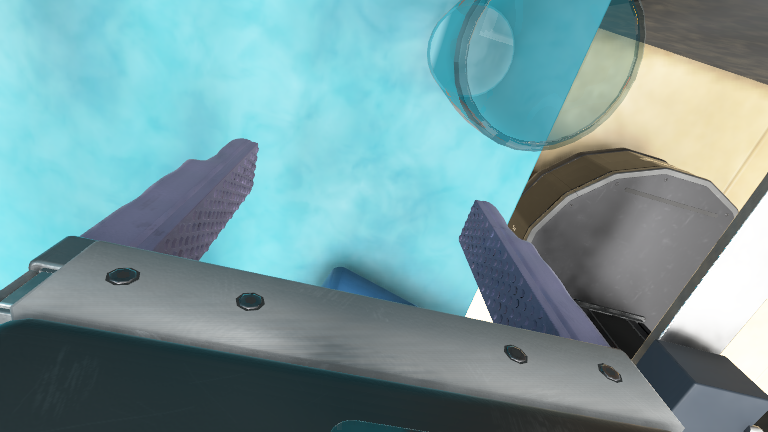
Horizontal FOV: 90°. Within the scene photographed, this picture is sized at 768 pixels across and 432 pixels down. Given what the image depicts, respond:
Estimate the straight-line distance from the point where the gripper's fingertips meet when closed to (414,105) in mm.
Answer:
157

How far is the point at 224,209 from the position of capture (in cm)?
14.2

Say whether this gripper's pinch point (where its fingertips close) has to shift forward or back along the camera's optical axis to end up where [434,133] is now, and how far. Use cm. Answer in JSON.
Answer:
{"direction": "forward", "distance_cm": 14.0}

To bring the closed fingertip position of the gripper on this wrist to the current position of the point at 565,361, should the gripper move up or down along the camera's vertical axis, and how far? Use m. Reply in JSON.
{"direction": "down", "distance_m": 0.039}

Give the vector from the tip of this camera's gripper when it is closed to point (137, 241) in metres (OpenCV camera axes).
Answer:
(-0.048, 0.016, -0.097)

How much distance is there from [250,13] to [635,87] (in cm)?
111.2

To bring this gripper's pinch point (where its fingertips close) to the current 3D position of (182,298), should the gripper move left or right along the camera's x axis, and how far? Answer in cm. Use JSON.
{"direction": "left", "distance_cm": 2.4}

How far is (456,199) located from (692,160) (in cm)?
115.9

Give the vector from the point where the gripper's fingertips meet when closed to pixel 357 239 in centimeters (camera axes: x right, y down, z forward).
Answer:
(-1.6, 3.3, 18.2)

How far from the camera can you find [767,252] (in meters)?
0.333

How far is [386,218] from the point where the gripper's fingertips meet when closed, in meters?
0.174

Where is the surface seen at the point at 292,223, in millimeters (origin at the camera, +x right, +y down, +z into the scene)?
(-86, 7, 361)

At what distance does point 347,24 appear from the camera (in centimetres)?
29.2

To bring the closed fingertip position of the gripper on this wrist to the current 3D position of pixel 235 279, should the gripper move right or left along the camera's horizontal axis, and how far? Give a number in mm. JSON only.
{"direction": "left", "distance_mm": 18}

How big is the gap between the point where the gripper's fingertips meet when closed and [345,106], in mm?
155

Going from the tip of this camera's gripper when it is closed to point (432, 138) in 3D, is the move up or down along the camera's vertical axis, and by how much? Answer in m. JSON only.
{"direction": "up", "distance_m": 0.056}

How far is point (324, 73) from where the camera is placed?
30.6 centimetres

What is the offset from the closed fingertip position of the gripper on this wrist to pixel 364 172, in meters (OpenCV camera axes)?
(-0.008, -0.028, 0.154)

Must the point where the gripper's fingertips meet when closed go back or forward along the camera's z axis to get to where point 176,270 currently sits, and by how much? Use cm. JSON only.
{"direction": "back", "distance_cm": 11.7}

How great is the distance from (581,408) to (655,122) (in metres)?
1.293
